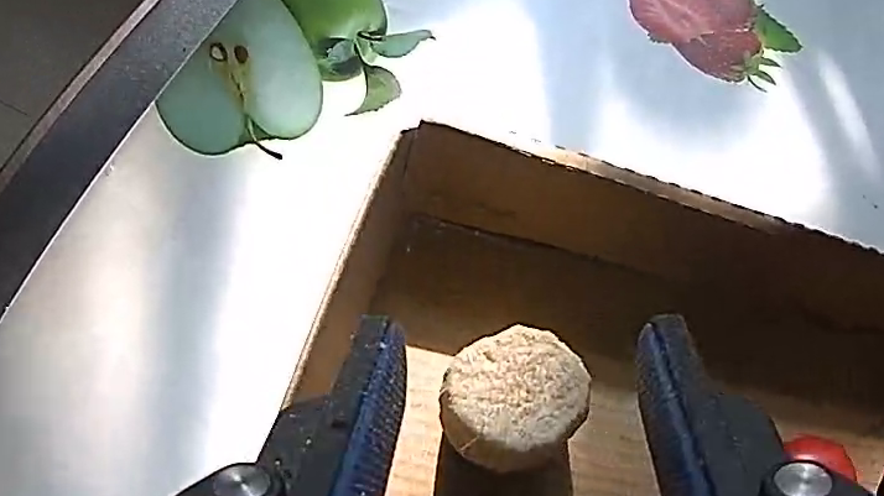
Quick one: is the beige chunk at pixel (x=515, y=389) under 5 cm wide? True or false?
true
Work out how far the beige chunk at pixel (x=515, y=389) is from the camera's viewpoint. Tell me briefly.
The z-distance from the camera to the beige chunk at pixel (x=515, y=389) is 15.8 cm.
